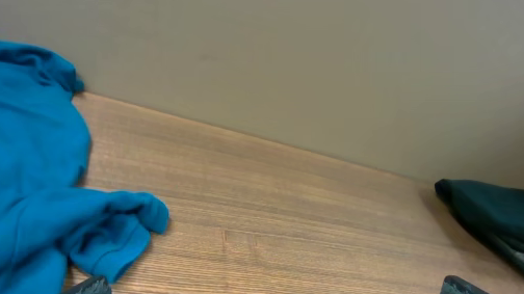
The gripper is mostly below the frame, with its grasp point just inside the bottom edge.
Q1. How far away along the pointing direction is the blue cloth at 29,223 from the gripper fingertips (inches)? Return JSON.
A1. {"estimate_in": 5.3}

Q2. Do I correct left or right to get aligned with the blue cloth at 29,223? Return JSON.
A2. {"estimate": "left"}

